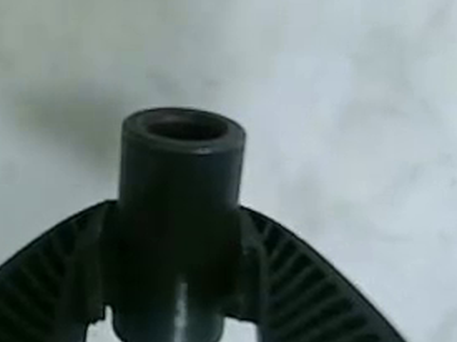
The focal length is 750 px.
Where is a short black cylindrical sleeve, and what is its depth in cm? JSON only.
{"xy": [181, 168], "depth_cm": 11.2}
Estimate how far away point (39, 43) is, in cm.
13.4
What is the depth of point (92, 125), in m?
0.138
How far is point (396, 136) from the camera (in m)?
0.139
